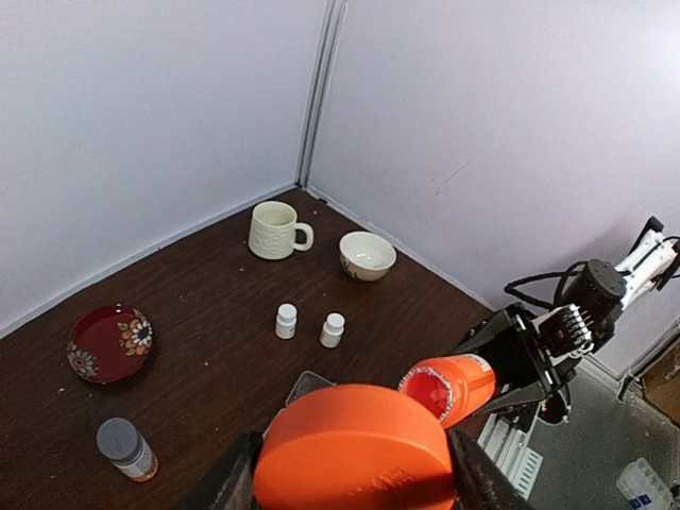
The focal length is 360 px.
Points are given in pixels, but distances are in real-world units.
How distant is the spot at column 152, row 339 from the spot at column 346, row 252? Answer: 408 mm
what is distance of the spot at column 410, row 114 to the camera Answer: 759 mm
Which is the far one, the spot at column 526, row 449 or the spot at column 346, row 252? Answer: the spot at column 346, row 252
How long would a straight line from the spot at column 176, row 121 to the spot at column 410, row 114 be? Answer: 503 mm
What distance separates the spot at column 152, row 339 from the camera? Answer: 530 mm
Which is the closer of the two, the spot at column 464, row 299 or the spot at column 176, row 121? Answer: the spot at column 176, row 121
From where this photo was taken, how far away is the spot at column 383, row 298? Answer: 723 mm
